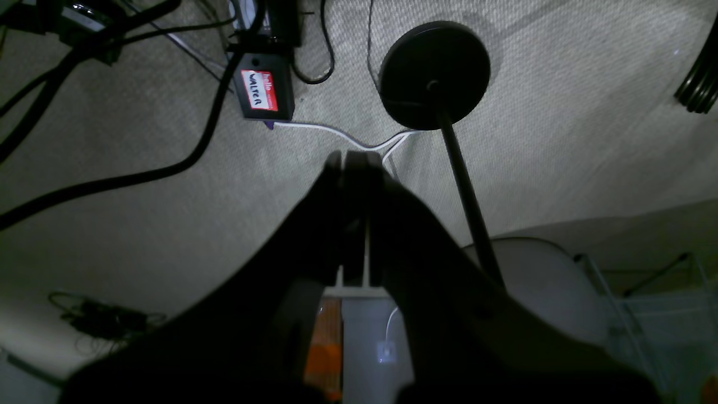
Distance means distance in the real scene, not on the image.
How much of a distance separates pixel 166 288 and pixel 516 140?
142.2 cm

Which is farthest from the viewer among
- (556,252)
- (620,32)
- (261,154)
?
(556,252)

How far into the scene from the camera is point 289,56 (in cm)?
50.9

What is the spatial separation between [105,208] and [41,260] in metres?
0.51

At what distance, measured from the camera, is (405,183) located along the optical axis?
2.784 ft

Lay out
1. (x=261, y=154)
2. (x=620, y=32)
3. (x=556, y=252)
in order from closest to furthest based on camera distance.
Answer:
(x=620, y=32), (x=261, y=154), (x=556, y=252)

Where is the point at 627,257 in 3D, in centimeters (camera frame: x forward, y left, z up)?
(119.6, -105.3, -21.7)

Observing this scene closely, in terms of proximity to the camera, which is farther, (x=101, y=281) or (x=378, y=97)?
(x=101, y=281)

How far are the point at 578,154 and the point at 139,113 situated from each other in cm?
104.9

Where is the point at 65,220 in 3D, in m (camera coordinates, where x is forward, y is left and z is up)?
(0.946, 0.918, -0.055)

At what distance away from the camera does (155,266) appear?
117.2 centimetres

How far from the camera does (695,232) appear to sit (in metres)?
1.07

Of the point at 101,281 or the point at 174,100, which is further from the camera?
the point at 101,281

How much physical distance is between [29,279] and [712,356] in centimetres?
289.0

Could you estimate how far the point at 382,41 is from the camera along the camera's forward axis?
56.1cm

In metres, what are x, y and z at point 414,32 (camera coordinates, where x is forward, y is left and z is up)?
(0.539, -0.095, 0.298)

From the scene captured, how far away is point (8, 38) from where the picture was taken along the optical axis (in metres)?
0.55

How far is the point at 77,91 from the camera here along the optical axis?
2.043 ft

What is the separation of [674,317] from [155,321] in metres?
2.53

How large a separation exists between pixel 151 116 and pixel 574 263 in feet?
4.49

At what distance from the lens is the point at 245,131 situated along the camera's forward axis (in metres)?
0.71

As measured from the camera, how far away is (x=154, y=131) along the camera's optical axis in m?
0.70

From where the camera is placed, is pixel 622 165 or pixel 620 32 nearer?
pixel 620 32
